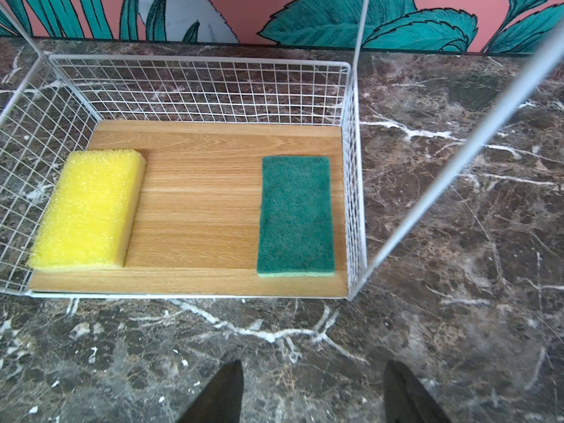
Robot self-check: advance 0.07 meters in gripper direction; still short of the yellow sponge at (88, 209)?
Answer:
yes
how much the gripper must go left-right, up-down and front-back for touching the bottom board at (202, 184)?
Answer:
0.120 meters to the left, 0.004 meters up, 0.204 meters forward
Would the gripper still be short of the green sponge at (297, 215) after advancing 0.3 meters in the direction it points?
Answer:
no
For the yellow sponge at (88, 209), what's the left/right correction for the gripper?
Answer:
0.212 meters to the left
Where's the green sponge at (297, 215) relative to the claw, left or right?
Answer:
left
